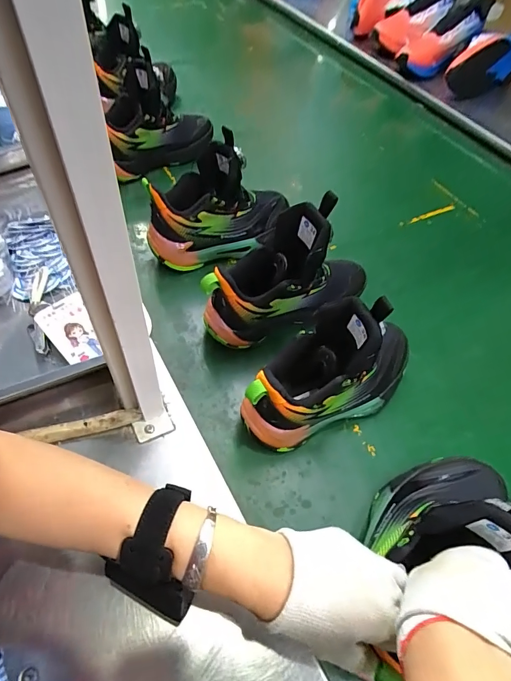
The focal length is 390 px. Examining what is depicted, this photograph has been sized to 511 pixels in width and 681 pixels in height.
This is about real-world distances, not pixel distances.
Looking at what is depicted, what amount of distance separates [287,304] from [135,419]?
225mm

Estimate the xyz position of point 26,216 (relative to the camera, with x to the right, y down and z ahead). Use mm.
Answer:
(-337, -177, 561)

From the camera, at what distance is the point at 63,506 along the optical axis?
23.7 centimetres

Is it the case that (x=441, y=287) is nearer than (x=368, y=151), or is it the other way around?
(x=441, y=287)

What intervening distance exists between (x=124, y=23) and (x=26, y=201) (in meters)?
0.39

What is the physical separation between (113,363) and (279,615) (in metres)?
0.24

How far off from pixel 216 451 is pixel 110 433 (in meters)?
0.12

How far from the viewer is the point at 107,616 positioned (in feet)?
0.97

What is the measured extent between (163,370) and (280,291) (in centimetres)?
16.3

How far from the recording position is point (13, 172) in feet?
2.08

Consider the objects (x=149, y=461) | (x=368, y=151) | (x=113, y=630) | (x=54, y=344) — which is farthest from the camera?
(x=368, y=151)

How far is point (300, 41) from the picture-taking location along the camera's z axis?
1.21 metres

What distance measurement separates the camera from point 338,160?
110.8 centimetres

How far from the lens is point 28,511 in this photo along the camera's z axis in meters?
0.24

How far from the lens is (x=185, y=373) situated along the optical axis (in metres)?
0.49

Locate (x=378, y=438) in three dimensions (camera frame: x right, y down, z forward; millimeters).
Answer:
(142, 119, 462)

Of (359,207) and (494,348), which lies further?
(359,207)

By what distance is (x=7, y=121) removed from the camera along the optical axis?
659 millimetres

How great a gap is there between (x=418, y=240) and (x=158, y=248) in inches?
16.67

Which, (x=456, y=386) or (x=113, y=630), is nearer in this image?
(x=113, y=630)

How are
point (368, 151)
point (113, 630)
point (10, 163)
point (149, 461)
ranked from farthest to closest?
point (368, 151)
point (10, 163)
point (149, 461)
point (113, 630)

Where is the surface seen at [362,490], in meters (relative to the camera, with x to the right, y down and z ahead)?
(0.112, 0.164, 0.411)

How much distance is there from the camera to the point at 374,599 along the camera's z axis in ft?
0.79
